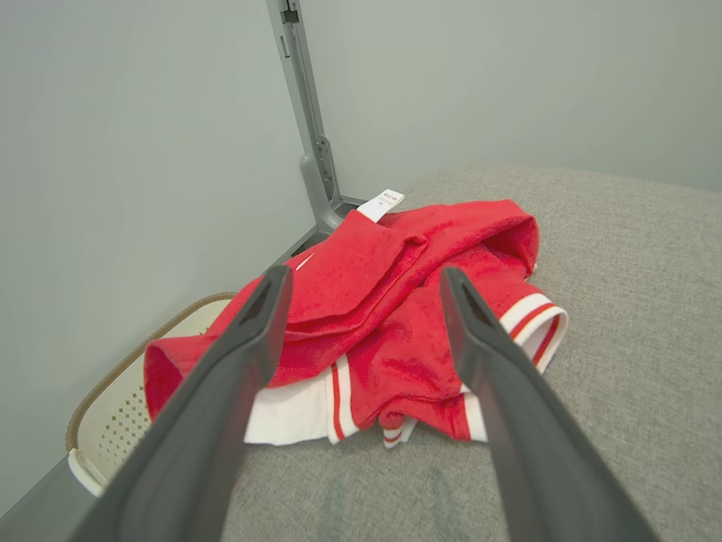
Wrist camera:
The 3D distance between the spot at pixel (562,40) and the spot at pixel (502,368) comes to 62.6 cm.
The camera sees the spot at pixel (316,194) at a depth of 81.4 cm.
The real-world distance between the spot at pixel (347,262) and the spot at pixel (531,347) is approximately 11.8 cm.
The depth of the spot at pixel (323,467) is 18.8 cm.
